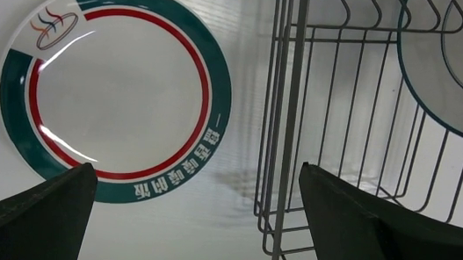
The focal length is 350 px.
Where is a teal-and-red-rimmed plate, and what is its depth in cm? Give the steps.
Pixel: (115, 83)
Edge pixels: (9, 45), (222, 136)
Size in pixels = √((222 - 9)² + (136 - 45)²) = 232 px
Real size ≈ 20.1 cm
Depth = focal length × real size / size in pixels = 350 × 20.1 / 232 = 30.3 cm
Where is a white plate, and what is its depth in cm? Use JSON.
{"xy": [445, 68], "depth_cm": 30.0}
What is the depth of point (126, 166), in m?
0.34
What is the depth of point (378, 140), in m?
0.42
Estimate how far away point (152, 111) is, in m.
0.33
